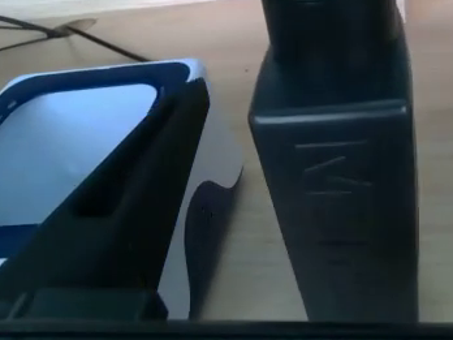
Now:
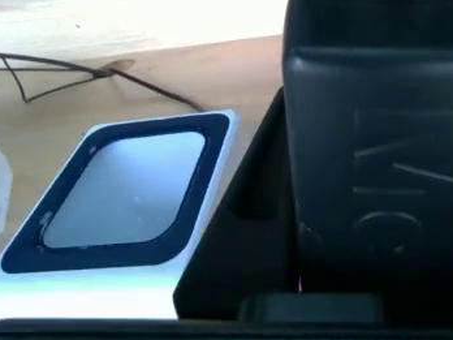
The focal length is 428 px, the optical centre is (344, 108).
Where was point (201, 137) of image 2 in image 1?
[152, 88]
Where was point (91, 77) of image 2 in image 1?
[45, 37]
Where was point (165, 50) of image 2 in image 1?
[132, 10]
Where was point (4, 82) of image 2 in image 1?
out of view
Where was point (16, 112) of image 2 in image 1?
out of view
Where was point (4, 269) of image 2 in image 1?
out of view
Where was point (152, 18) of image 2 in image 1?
out of view
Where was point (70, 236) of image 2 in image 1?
out of view
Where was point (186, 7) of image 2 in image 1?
out of view
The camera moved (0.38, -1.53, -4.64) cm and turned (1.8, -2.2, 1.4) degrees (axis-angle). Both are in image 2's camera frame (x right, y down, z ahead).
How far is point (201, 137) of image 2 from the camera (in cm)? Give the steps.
In image 1: (152, 88)
Lens distortion: small
Without the rotation = (152, 88) rotated by (-1.8, 2.2, -1.4) degrees = (171, 106)
Disparity in y = 106 - 137 = -31 px
Pixels from centre = 106 - 108 = -2 px
Depth = (focal length · move down - pixels from centre · move ahead) / disparity = (428 · (-1.53) - (-2) · (-4.64)) / (-31) = (-654.84 - 9.28) / (-31) = -664.12 / (-31) = 21.4 cm
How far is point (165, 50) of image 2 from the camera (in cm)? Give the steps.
In image 1: (132, 10)
Lens distortion: small
Without the rotation = (132, 10) rotated by (-1.8, 2.2, -1.4) degrees = (151, 31)
Disparity in y = 31 - 50 = -19 px
Pixels from centre = 31 - 108 = -77 px
Depth = (focal length · move down - pixels from centre · move ahead) / disparity = (428 · (-1.53) - (-77) · (-4.64)) / (-19) = (-654.84 - 357.28) / (-19) = -1012.12 / (-19) = 53.3 cm
